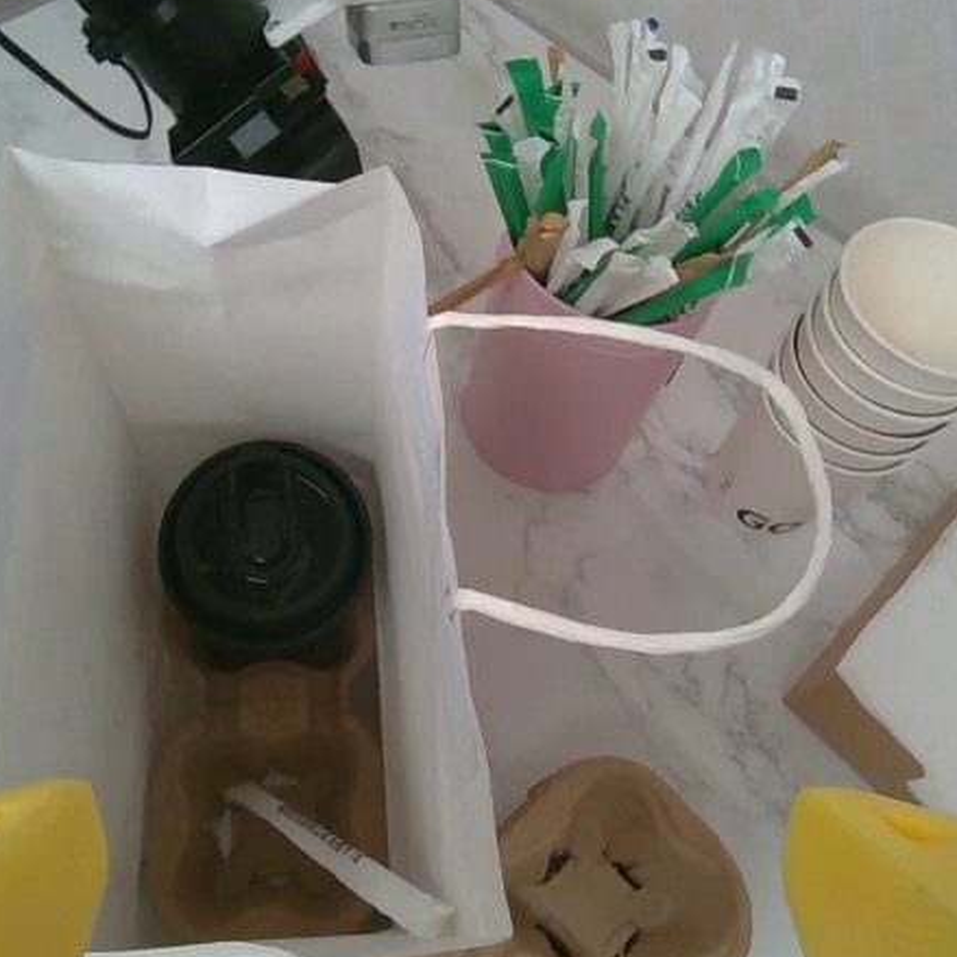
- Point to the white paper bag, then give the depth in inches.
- (190, 271), 11.0 inches
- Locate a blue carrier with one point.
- no blue carrier in view
